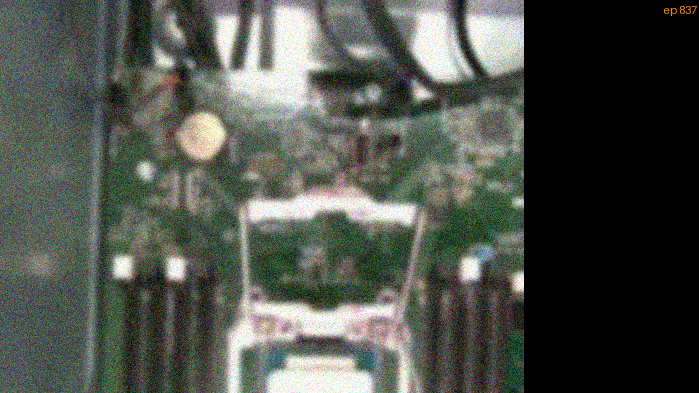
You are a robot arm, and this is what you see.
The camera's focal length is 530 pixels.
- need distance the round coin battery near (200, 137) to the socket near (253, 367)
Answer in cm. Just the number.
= 10
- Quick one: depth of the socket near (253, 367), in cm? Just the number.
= 22
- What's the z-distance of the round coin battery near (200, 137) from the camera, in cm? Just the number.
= 22
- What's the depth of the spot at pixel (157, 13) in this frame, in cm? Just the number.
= 25
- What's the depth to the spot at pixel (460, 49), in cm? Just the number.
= 23
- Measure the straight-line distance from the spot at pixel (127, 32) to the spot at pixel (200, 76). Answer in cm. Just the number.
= 4
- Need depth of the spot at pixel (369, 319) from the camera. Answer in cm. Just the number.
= 21
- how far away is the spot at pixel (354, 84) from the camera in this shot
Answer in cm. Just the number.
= 23
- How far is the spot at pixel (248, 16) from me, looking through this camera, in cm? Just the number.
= 25
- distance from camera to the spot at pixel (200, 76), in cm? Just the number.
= 23
